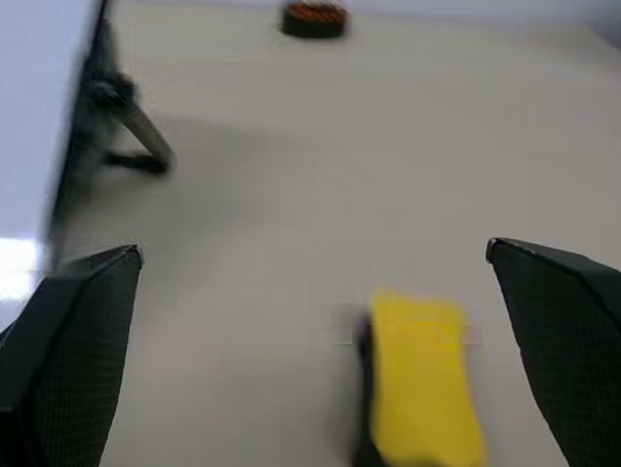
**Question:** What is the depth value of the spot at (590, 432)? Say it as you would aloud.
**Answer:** Three inches.

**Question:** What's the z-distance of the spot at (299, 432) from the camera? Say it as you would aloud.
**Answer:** Seven inches.

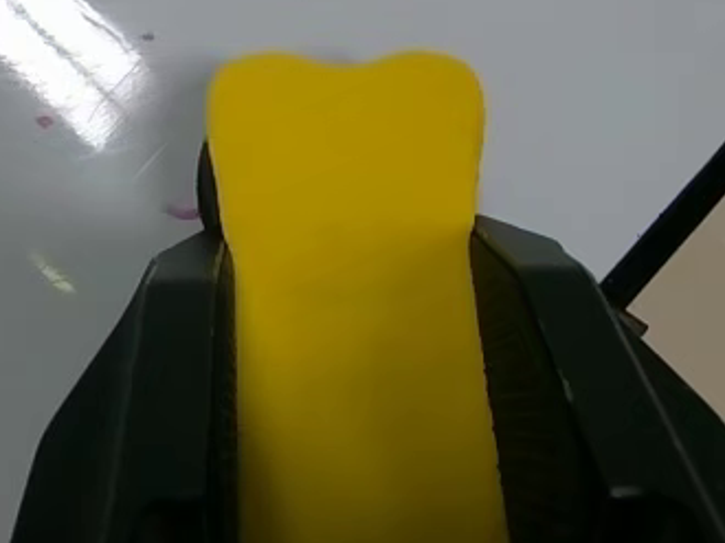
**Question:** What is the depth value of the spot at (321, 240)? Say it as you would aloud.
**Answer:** Four inches.

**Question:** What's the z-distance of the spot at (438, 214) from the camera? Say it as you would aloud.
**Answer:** Four inches.

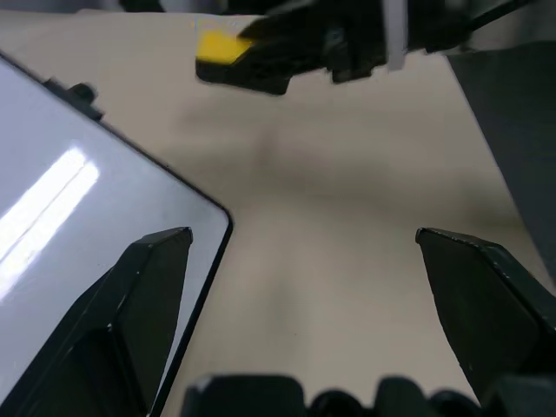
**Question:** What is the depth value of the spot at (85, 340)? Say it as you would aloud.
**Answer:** Two inches.

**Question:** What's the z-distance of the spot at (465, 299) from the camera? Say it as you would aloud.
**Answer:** Three inches.

